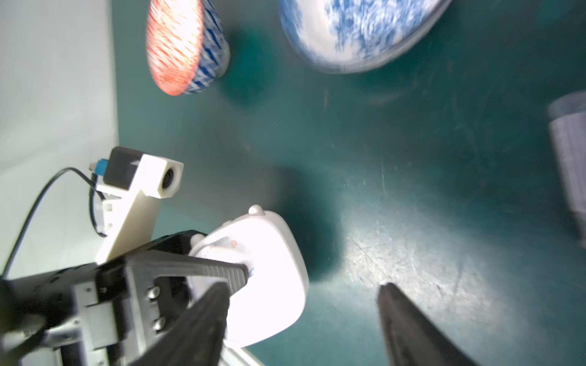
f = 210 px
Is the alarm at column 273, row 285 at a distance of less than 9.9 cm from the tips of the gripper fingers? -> Yes.
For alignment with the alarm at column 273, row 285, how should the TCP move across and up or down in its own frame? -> Left: 2.0 cm, then down: 4.9 cm.
